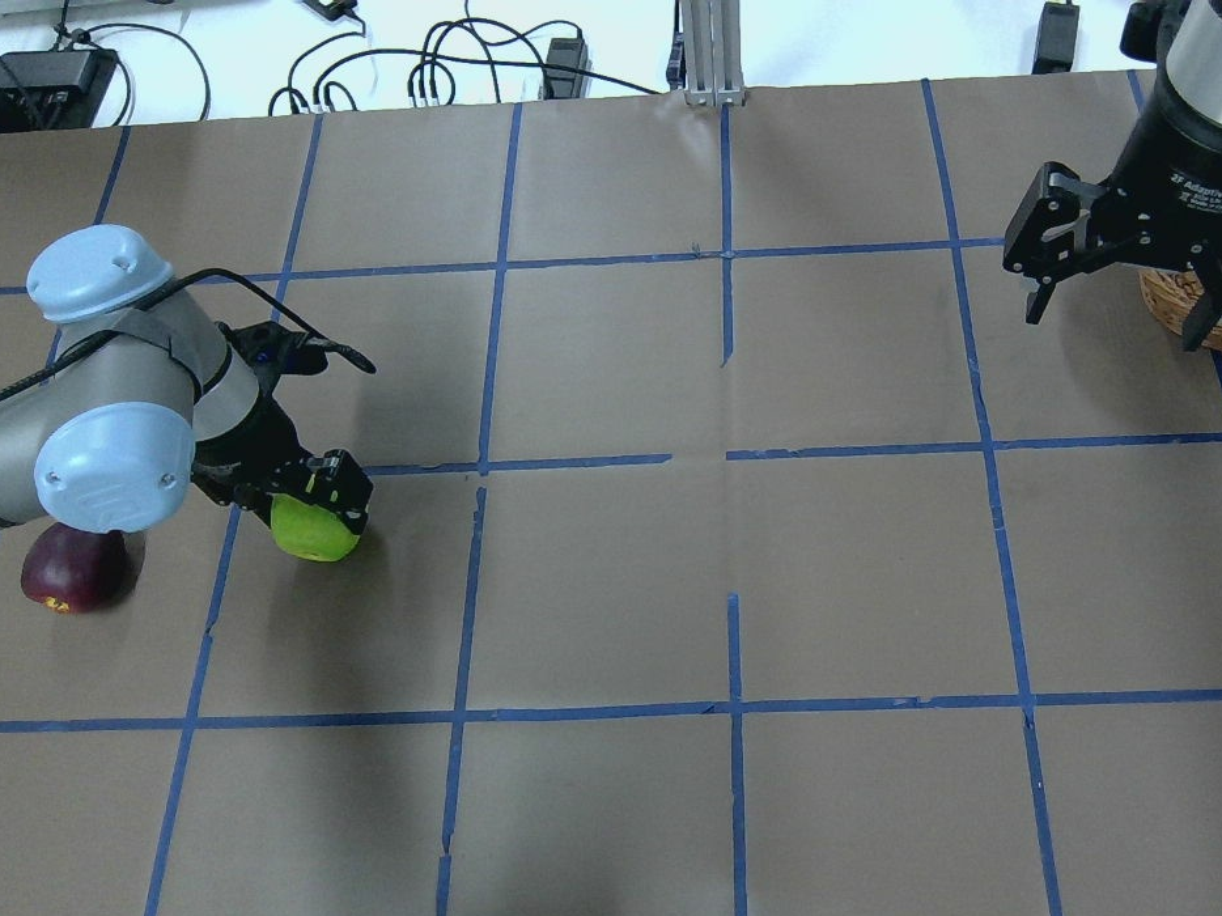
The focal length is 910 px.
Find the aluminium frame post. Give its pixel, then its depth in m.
(712, 29), 0.971 m
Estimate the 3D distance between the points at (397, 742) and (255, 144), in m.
0.74
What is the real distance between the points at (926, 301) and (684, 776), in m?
0.53
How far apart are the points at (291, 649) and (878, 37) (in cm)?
102.6
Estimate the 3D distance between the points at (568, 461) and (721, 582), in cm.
19.7
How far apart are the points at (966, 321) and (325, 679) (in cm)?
70.3
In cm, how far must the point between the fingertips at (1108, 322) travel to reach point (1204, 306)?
5.2
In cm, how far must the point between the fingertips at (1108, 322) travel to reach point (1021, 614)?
33.4
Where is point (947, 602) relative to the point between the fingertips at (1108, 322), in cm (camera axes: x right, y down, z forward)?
-3.0, 20.7, 26.1
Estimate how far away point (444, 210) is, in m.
1.03
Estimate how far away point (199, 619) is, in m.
0.84
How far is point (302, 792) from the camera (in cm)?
77.5
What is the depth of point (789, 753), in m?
0.77
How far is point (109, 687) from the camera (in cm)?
82.6
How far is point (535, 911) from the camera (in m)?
0.73
